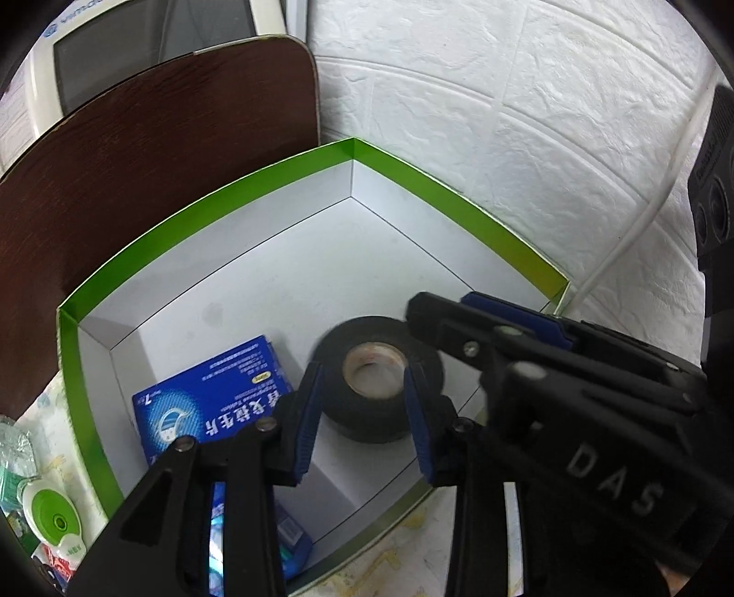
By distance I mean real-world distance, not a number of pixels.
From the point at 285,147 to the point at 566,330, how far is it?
0.715ft

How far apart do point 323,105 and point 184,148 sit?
0.446ft

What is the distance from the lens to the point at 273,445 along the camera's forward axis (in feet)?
0.23

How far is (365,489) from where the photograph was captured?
5.19 inches

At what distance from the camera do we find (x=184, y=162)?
0.449 feet

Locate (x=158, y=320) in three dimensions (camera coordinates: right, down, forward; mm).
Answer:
(-161, 15, 171)

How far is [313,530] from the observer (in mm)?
114

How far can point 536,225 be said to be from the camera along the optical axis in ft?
0.48

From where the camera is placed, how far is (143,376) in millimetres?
148

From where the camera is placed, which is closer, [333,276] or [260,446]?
[260,446]

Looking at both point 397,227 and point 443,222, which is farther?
point 397,227

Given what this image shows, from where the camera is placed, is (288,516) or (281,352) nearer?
(288,516)

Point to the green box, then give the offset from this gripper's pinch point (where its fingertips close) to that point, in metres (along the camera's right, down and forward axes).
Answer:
[193,216], offset (-0.117, -0.091, 0.025)

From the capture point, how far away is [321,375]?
108 millimetres

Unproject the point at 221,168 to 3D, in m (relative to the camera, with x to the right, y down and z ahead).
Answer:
(-0.103, -0.093, 0.162)

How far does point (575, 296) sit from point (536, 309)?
1.21 inches

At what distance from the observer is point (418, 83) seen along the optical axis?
5.59 inches

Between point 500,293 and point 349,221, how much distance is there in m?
0.14
